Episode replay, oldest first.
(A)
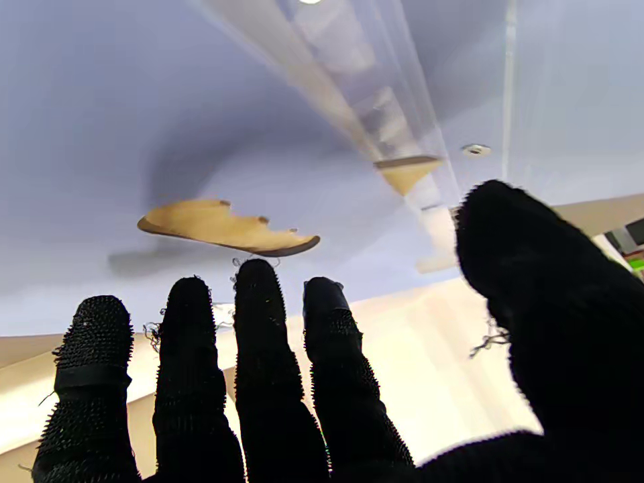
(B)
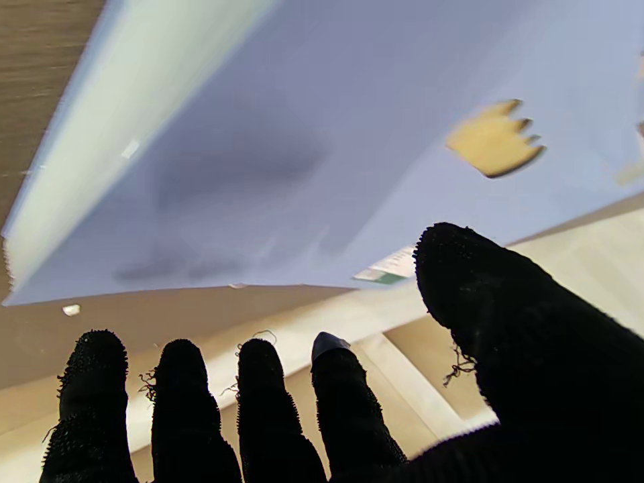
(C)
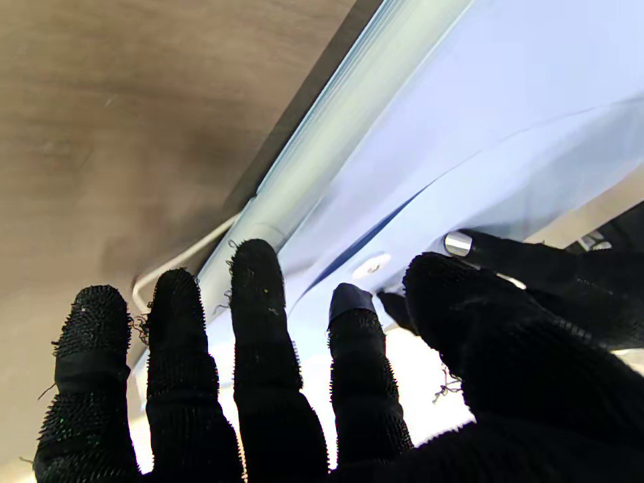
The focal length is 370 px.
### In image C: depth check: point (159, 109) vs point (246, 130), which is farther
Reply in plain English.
Depth comparison of point (159, 109) and point (246, 130): the farther is point (246, 130).

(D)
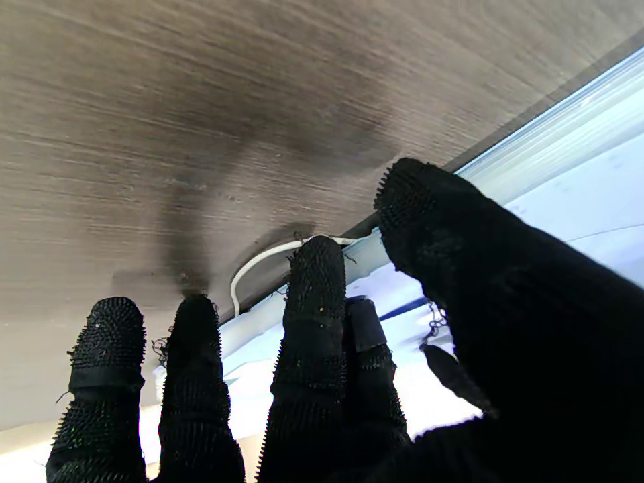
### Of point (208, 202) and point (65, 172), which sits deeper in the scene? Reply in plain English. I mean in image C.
Of point (208, 202) and point (65, 172), the one farther from the camera is point (208, 202).

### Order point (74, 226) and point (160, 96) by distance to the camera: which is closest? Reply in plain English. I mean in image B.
Between point (74, 226) and point (160, 96), the lens is nearest to point (160, 96).

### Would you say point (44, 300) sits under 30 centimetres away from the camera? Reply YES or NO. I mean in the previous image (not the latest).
YES

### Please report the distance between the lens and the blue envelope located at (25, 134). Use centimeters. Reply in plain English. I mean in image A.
In camera coordinates, the blue envelope located at (25, 134) has a depth of 9.0 centimetres.

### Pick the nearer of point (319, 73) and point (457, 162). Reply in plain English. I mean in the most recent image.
Depth-wise, of point (319, 73) and point (457, 162), the nearer is point (319, 73).

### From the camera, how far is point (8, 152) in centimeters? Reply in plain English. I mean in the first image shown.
From the look of it, point (8, 152) is 9.3 centimetres from the camera.

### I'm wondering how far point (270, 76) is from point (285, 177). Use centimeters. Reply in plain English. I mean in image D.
Point (285, 177) and point (270, 76) sit about 3.2 centimetres from each other.

